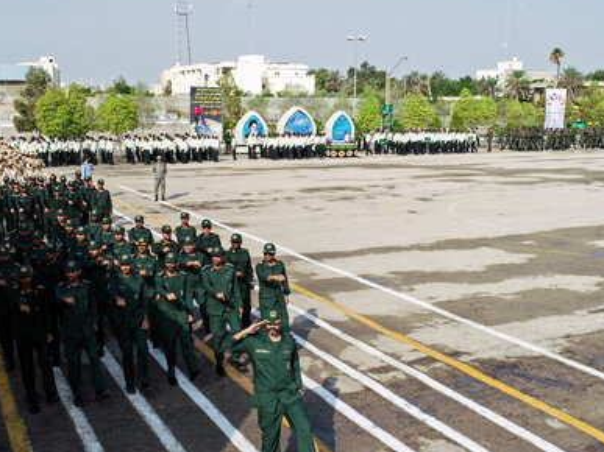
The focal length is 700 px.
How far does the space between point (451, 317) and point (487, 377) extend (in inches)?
114

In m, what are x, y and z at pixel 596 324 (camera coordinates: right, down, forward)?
(5.10, 1.71, 11.95)

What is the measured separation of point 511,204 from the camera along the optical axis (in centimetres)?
2629

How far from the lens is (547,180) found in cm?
3561

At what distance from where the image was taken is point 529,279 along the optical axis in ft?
49.6

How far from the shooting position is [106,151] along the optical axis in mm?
45489

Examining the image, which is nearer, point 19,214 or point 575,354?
point 575,354

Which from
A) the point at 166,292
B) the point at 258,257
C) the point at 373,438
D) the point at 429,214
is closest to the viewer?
the point at 373,438

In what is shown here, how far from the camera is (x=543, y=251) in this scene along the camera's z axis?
59.0 ft

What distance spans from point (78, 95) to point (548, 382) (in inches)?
2295

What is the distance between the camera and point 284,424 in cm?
848

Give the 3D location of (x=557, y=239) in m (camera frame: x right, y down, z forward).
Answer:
(7.23, 0.37, 19.62)

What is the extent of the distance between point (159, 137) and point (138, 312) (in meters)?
39.4

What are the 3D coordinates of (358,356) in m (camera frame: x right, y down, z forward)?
(0.85, 1.97, 10.53)

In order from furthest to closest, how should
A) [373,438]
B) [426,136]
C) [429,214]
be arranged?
[426,136] → [429,214] → [373,438]

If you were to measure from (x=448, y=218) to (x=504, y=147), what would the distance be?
46.2 m

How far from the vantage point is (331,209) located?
2525 cm

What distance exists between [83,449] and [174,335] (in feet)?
7.45

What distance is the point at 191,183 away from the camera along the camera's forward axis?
3445 cm

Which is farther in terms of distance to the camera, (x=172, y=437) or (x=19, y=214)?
(x=19, y=214)

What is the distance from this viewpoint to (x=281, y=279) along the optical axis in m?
10.1

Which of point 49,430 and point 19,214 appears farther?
point 19,214

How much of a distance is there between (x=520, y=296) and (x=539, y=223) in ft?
30.1
